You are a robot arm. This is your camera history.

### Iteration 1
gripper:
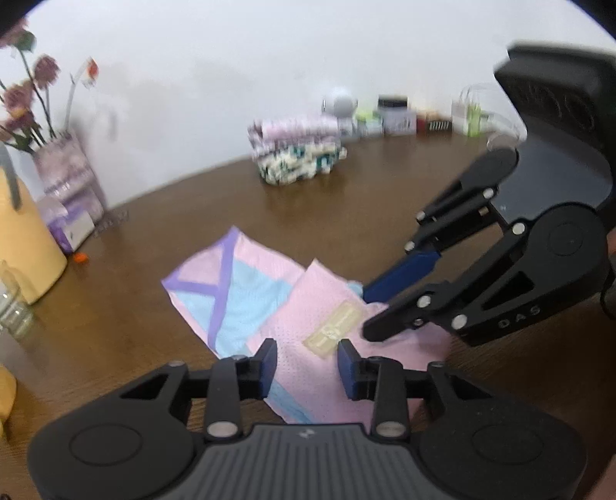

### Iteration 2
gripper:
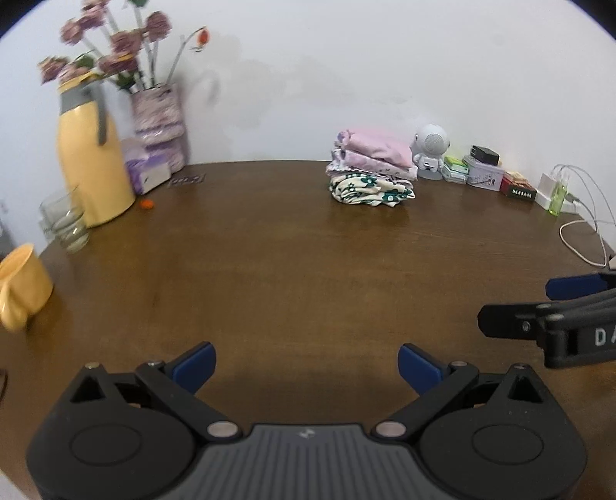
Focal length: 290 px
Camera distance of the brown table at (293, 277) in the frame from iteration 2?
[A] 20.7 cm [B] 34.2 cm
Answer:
B
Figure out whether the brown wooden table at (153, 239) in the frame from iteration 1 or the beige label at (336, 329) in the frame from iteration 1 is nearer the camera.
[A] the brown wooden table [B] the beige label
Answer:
B
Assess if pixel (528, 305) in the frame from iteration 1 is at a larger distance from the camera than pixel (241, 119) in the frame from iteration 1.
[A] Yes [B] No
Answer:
B
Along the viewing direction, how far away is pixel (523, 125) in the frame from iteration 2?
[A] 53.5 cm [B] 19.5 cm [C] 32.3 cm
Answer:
A
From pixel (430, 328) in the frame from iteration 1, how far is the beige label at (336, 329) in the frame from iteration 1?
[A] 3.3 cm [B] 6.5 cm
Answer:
B
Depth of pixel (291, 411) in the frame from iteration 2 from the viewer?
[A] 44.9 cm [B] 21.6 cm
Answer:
B
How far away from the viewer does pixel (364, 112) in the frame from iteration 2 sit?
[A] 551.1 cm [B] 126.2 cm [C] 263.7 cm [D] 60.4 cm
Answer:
D
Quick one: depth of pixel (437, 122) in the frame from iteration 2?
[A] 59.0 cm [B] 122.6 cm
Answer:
A
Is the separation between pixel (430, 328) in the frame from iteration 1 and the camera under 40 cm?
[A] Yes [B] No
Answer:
A
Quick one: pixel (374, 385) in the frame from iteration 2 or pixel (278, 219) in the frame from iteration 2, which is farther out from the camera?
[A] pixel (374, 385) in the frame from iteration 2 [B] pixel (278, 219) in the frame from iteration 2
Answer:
B
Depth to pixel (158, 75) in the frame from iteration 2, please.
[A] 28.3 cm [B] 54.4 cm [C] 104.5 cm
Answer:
B
